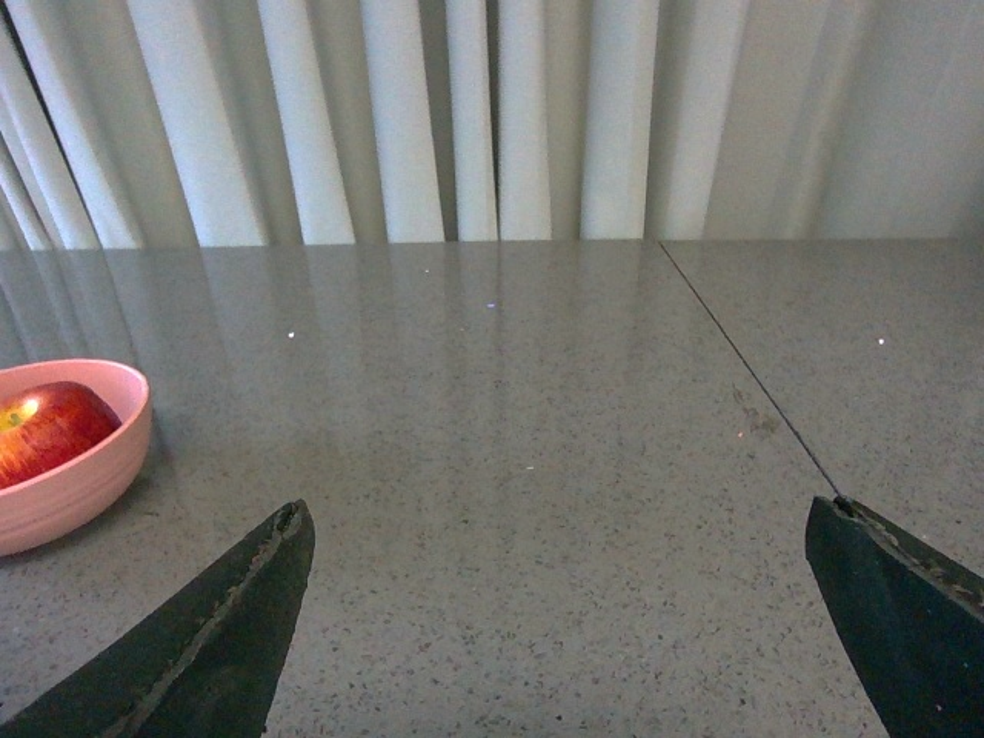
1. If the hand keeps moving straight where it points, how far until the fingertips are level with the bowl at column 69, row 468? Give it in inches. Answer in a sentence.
Looking down the gripper's axis, the fingertips are behind the bowl at column 69, row 468 by 5.5 in.
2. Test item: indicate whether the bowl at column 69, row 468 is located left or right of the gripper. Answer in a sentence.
To line up with the bowl at column 69, row 468, the gripper must shift left.
